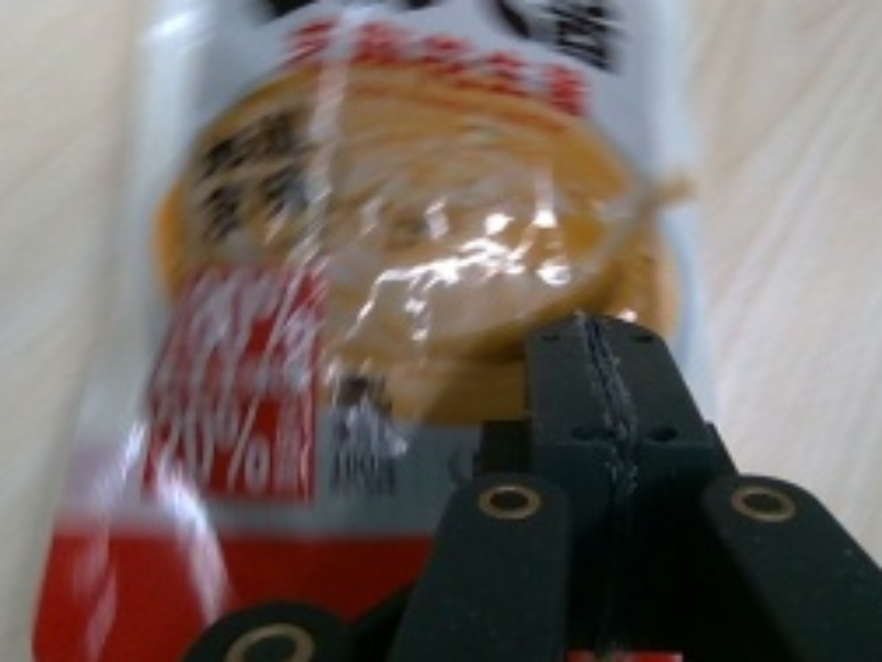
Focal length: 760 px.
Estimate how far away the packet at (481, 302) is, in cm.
12.0
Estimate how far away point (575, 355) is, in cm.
9.2
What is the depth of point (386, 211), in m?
0.11
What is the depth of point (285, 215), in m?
0.11
